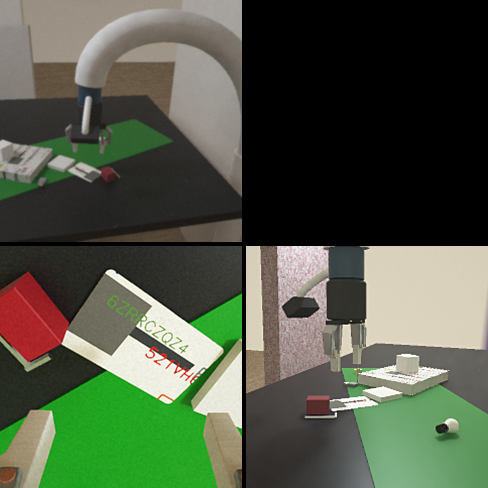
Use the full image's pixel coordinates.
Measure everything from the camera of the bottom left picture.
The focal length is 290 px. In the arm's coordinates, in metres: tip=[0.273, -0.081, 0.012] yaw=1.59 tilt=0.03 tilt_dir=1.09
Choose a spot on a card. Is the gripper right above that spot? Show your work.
Card: pixel (139, 339)
Going straight down, the gripper lands at: (127, 342)
Offset right in the image ≈ 0.008 m
Offset up in the image ≈ 0.002 m
Image right, in the arm's axes = (cos(yaw), sin(yaw)) = (cos(1.59), sin(1.59)) = (-0.019, 1.000)
Image up, in the arm's axes = (-sin(yaw), cos(yaw)) = (-1.000, -0.019)
Move = offset right × image right + offset up × image up = 0.008 × (-0.019, 1.000) + 0.002 × (-1.000, -0.019) = (-0.002, 0.008) m
Target = tip + move = (0.273, -0.081) + (-0.002, 0.008) = (0.271, -0.073) m
Length of the move = √((-0.002)² + 0.008²) = 0.008 m
Lined up (within 0.02 m)? 0.008 < 0.02, so yes
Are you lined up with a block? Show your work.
Block: pixel (26, 317)
Going straight down, the gripper lands at: (127, 342)
Offset right in the image ≈ -0.049 m
Offset up in the image ≈ 0.025 m
Image right, in the arm's axes = (cos(yaw), sin(yaw)) = (cos(1.59), sin(1.59)) = (-0.019, 1.000)
Image up, in the arm's axes = (-sin(yaw), cos(yaw)) = (-1.000, -0.019)
Move = offset right × image right + offset up × image up = -0.049 × (-0.019, 1.000) + 0.025 × (-1.000, -0.019) = (-0.024, -0.049) m
Target = tip + move = (0.273, -0.081) + (-0.024, -0.049) = (0.249, -0.130) m
Length of the move = √((-0.024)² + (-0.049)²) = 0.055 m
Lined up (within 0.02 m)? 0.055 ≥ 0.02, so no
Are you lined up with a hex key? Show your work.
Hex key: pixel (26, 364)
Going straight down, the gripper lands at: (127, 342)
Offset right in the image ≈ -0.061 m
Offset up in the image ≈ -0.016 m
Image right, in the arm's axes = (cos(yaw), sin(yaw)) = (cos(1.59), sin(1.59)) = (-0.019, 1.000)
Image up, in the arm's axes = (-sin(yaw), cos(yaw)) = (-1.000, -0.019)
Move = offset right × image right + offset up × image up = -0.061 × (-0.019, 1.000) + (-0.016) × (-1.000, -0.019) = (0.017, -0.061) m
Target = tip + move = (0.273, -0.081) + (0.017, -0.061) = (0.290, -0.142) m
Length of the move = √(0.017² + (-0.061)²) = 0.063 m
Lined up (within 0.02 m)? 0.063 ≥ 0.02, so no
